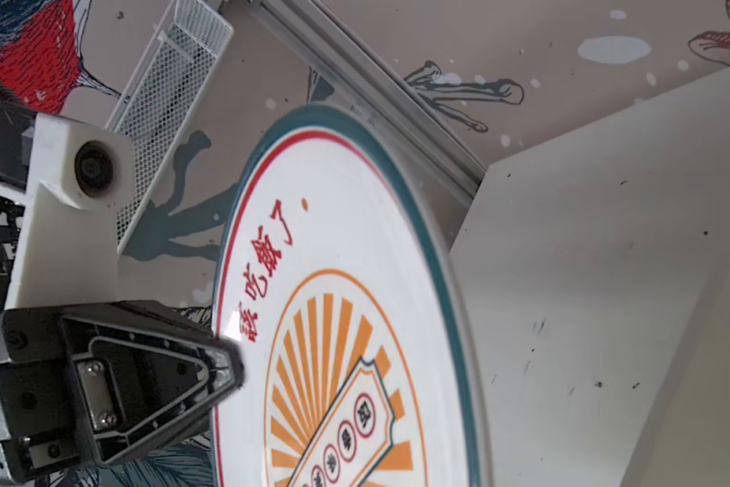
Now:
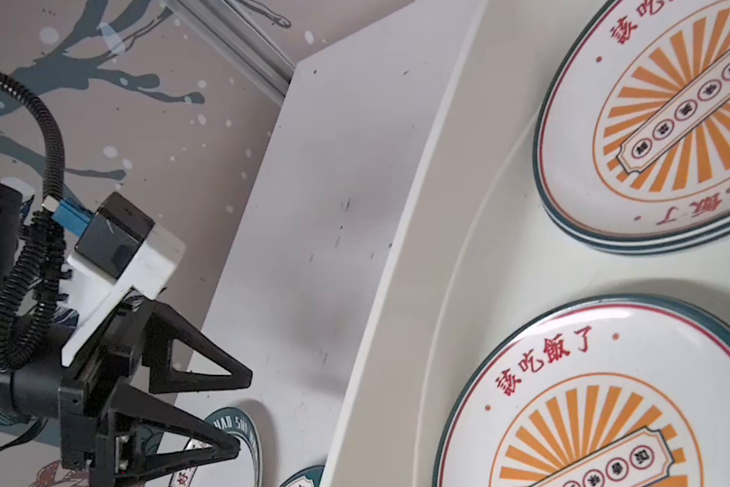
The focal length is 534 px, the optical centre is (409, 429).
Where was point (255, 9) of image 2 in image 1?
[453, 117]
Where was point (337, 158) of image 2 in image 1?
[531, 270]
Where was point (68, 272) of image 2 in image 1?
moved
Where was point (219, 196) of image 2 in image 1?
hidden
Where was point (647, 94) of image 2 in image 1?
out of view
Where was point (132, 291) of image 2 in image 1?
moved
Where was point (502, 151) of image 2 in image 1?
out of view
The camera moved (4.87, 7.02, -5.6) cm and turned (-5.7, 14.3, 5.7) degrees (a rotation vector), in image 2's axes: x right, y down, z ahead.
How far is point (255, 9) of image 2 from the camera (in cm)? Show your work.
Match in image 1: (453, 117)
Lens distortion: small, but non-square pixels can throw off triangulation
Estimated depth ≈ 65.5 cm
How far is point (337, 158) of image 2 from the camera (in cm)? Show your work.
Match in image 1: (531, 270)
Lens distortion: small, but non-square pixels can throw off triangulation
Estimated depth ≈ 56.3 cm
